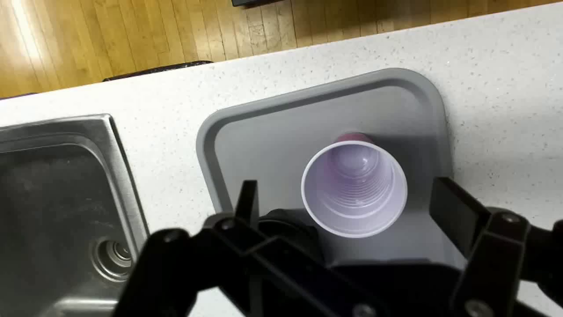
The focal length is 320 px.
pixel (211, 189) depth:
44 cm
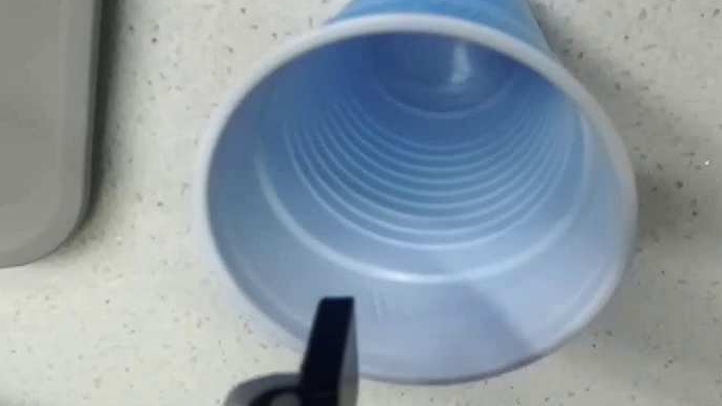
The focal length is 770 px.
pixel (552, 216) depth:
19 cm
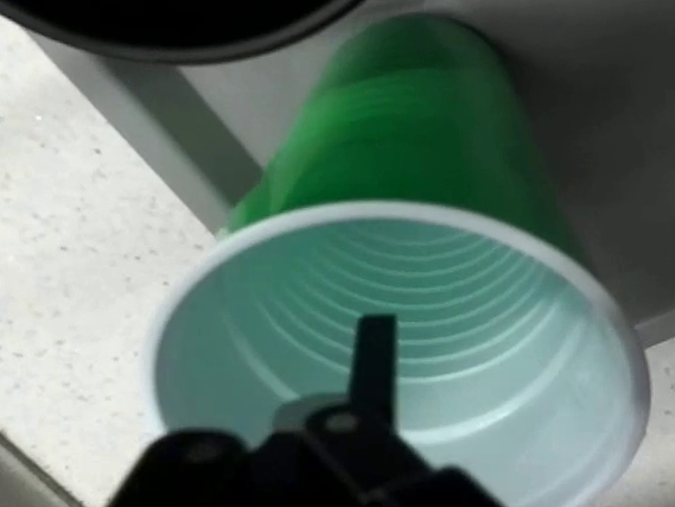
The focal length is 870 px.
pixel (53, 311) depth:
32 cm
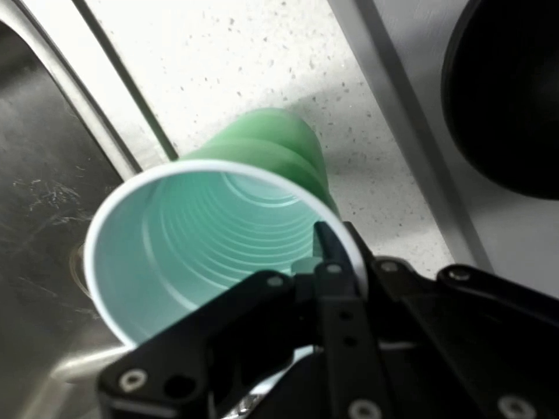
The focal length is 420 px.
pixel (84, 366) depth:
58 cm
